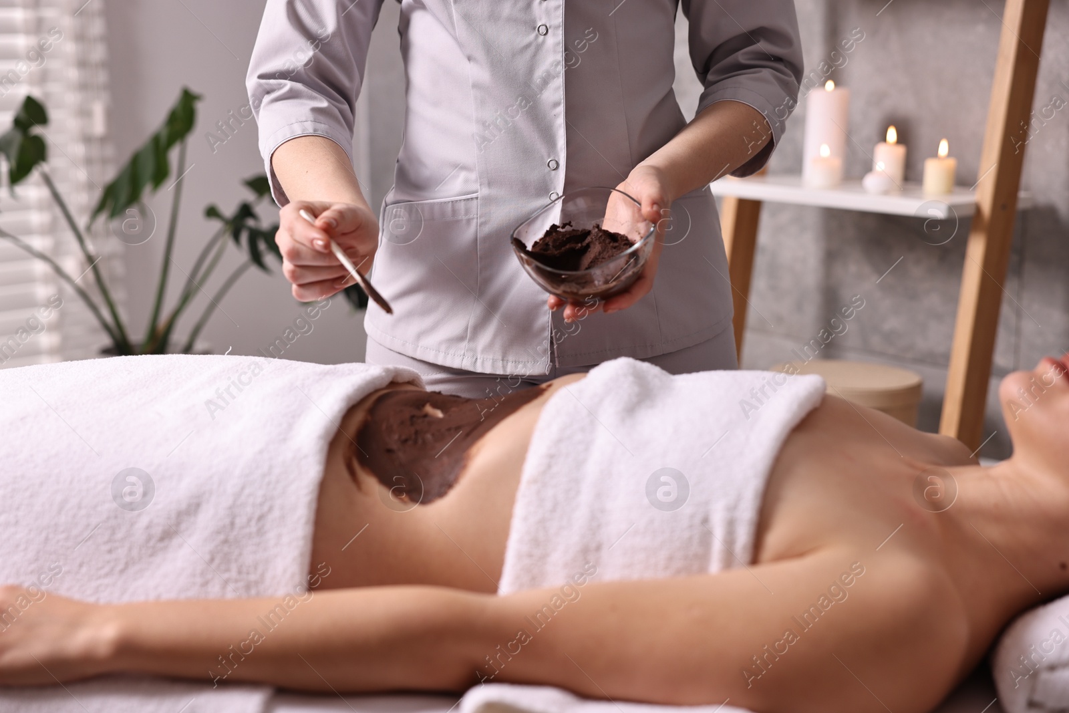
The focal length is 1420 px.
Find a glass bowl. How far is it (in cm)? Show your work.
Location: (586, 218)
Opposite edges: (516, 258), (655, 226)
Size in the image = √((655 − 516)² + (258 − 226)²) = 143 px
Real size ≈ 13.4 cm
Distance from the camera = focal length × real size ÷ size in the image = 1420 × 13.4 ÷ 143 = 133.1 cm
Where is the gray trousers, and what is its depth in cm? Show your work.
Location: (506, 381)
Opposite edges: (368, 363), (733, 356)
Size in the image = √((733 − 368)² + (363 − 356)²) = 365 px
Real size ≈ 37.6 cm
Distance from the camera = focal length × real size ÷ size in the image = 1420 × 37.6 ÷ 365 = 146.3 cm
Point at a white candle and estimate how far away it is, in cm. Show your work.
Location: (824, 126)
Opposite edges: (810, 184), (834, 82)
Size in the image = √((834 − 810)² + (184 − 82)²) = 105 px
Real size ≈ 16.4 cm
Distance from the camera = focal length × real size ÷ size in the image = 1420 × 16.4 ÷ 105 = 221.8 cm
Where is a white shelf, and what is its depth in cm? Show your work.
Location: (853, 197)
Opposite edges: (710, 186), (1026, 208)
Size in the image = √((1026 − 710)² + (208 − 186)²) = 317 px
Real size ≈ 48.2 cm
Distance from the camera = focal length × real size ÷ size in the image = 1420 × 48.2 ÷ 317 = 215.9 cm
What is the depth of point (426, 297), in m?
1.449
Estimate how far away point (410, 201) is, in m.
1.468
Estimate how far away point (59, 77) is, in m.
2.508
